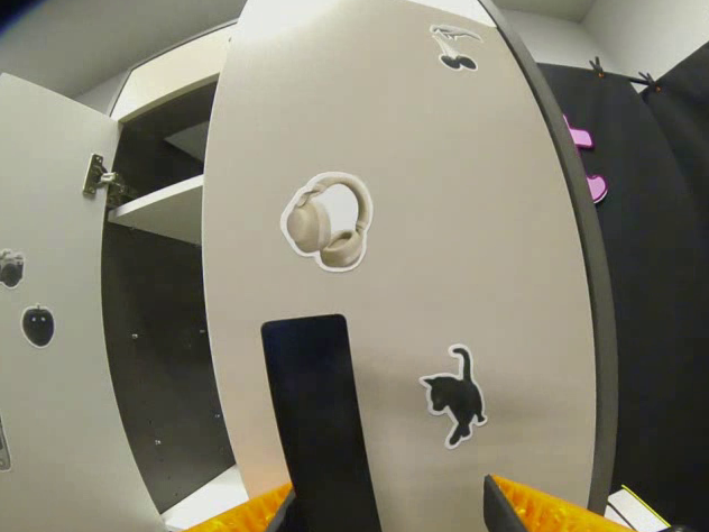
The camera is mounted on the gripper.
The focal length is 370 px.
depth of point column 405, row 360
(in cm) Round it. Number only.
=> 20
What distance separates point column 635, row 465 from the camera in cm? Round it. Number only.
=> 49
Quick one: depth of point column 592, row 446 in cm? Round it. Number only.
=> 19
